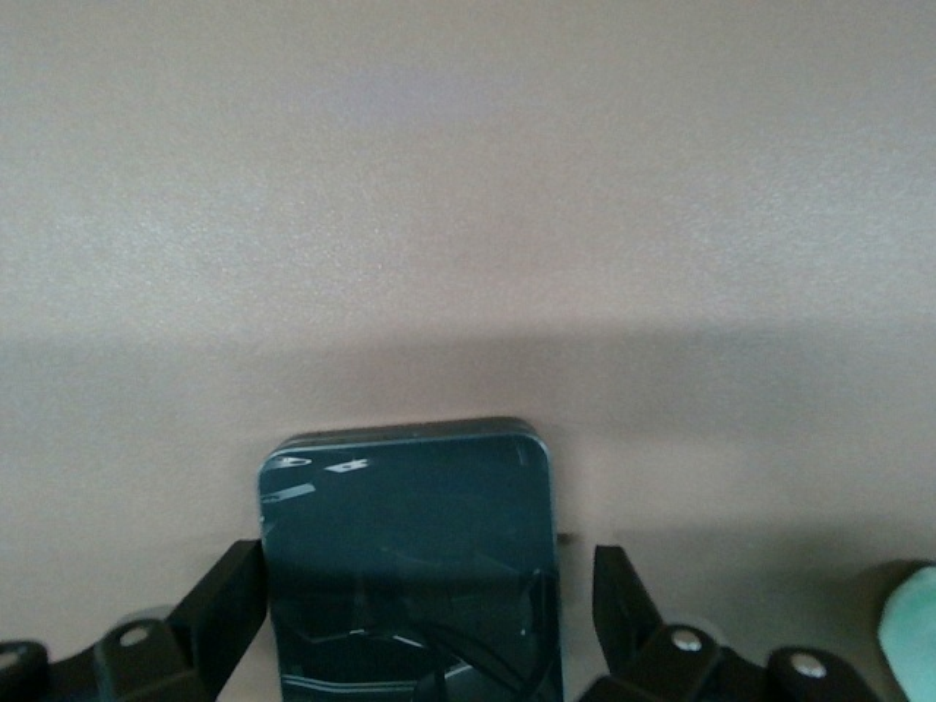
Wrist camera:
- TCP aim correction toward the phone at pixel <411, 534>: 0cm to the left, 2cm up
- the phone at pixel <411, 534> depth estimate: 14cm
